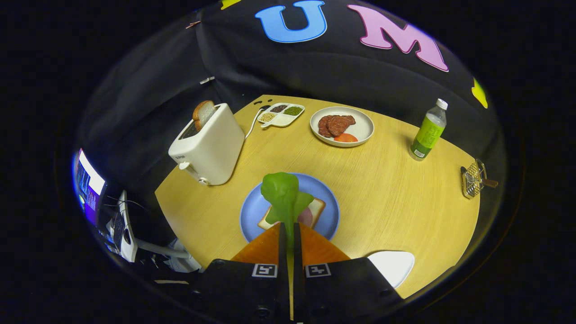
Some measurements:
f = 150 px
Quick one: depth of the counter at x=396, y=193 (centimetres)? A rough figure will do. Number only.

28

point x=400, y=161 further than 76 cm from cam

No

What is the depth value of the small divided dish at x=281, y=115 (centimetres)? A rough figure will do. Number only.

53

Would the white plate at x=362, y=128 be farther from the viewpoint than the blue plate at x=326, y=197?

Yes

